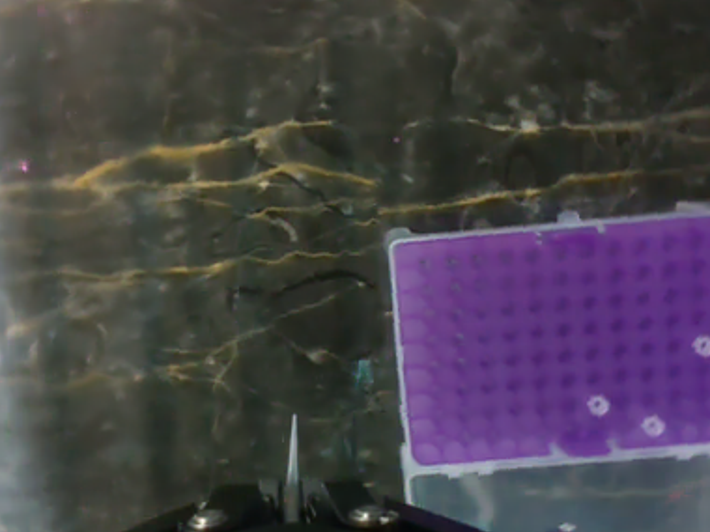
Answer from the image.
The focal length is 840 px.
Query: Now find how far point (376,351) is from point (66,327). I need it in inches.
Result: That's roughly 4.9 inches.
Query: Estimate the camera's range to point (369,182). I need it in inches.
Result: 12.9 inches, roughly.
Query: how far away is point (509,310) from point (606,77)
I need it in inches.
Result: 4.0 inches or so.
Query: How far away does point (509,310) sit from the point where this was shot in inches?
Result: Around 11.4 inches.
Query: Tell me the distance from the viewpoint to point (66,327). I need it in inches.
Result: Depth: 13.1 inches.
